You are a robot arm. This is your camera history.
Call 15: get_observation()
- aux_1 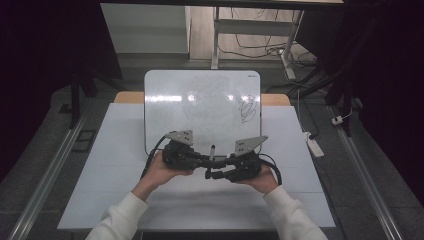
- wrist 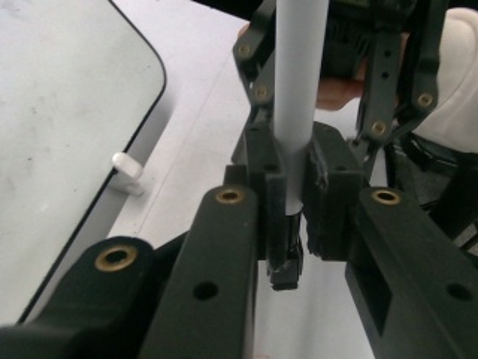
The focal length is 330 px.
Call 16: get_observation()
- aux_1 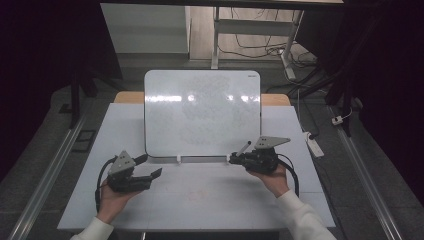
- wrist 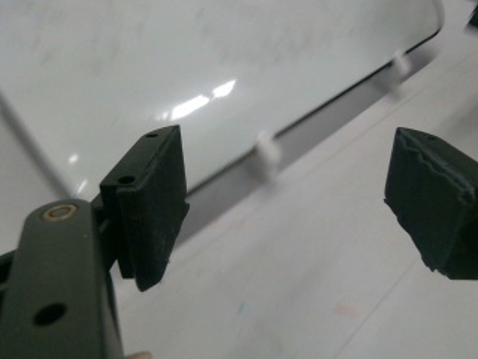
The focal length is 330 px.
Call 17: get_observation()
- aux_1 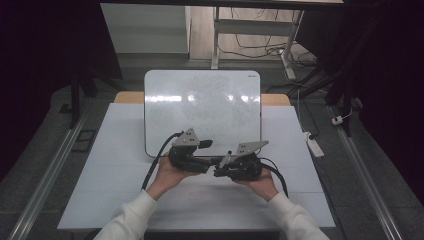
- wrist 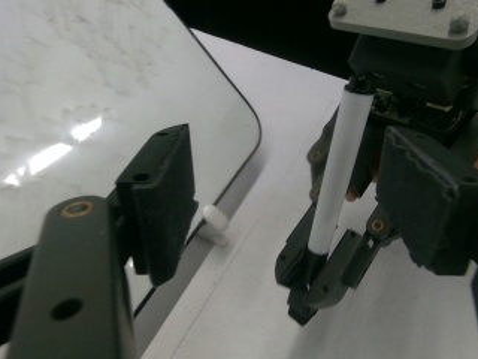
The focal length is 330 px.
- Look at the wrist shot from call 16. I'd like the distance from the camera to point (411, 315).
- I'd say 17.1 cm.
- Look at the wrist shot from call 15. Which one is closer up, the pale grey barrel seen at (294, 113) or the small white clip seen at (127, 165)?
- That's the pale grey barrel.
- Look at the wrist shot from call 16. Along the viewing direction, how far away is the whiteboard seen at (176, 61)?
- Close to 19.9 cm.
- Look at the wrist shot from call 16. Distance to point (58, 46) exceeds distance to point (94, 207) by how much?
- by 9.0 cm
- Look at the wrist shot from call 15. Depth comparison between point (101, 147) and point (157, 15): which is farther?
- The farther one is point (157, 15).
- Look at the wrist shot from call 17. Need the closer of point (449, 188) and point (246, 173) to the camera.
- I'd say point (449, 188).
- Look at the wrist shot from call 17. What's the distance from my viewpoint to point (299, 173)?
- It's roughly 31.9 cm from the lens.
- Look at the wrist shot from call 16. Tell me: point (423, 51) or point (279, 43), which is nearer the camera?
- Point (279, 43).
